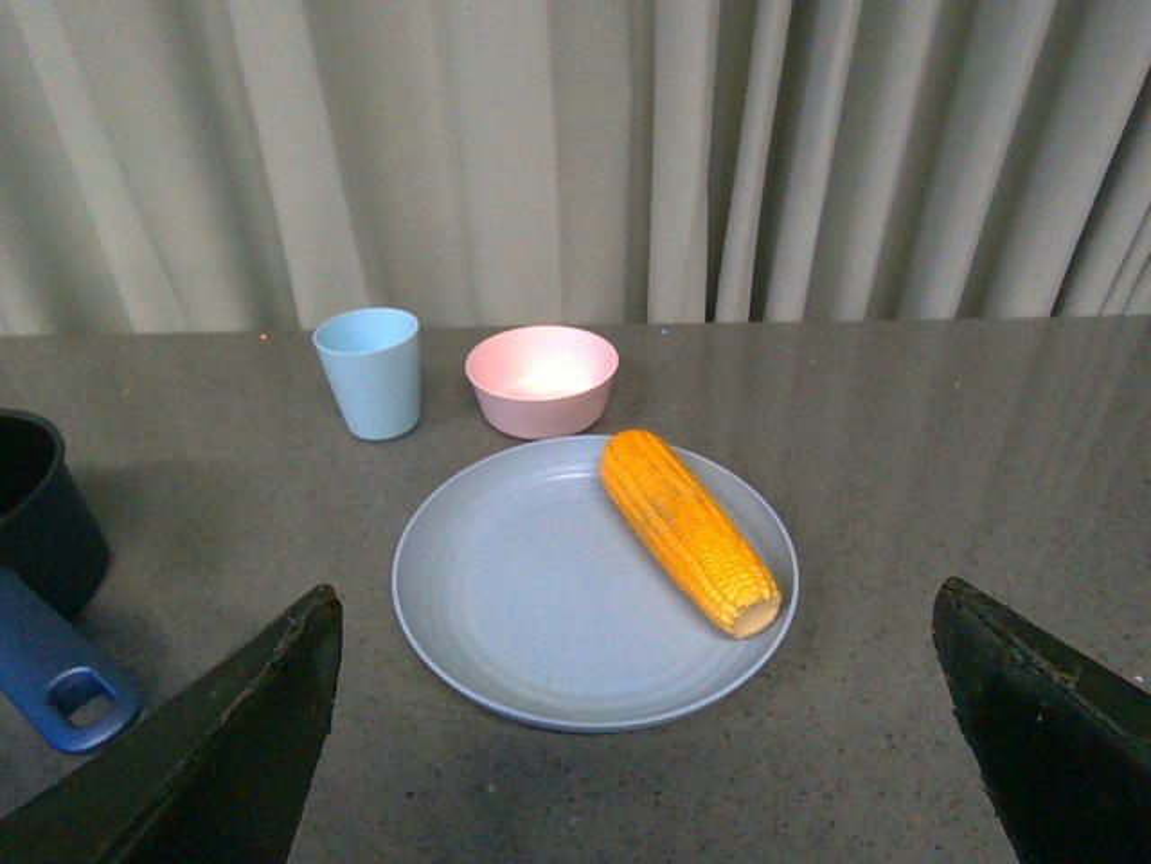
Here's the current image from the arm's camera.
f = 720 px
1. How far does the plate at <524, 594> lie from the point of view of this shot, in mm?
Close to 411 mm.
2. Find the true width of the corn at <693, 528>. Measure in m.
0.048 m
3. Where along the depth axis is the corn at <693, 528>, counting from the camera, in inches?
Close to 15.5 in.
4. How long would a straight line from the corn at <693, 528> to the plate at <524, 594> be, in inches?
Best guess: 4.1 in.
